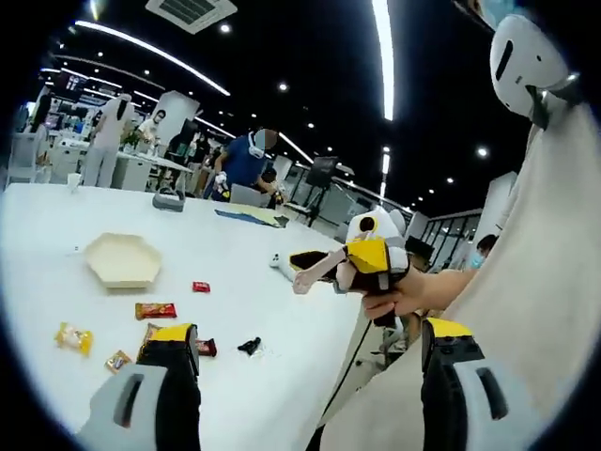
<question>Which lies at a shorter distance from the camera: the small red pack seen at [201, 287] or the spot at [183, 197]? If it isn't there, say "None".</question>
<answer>the small red pack seen at [201, 287]</answer>
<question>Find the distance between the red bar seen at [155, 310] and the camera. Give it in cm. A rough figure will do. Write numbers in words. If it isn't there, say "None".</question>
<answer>twenty-six centimetres</answer>
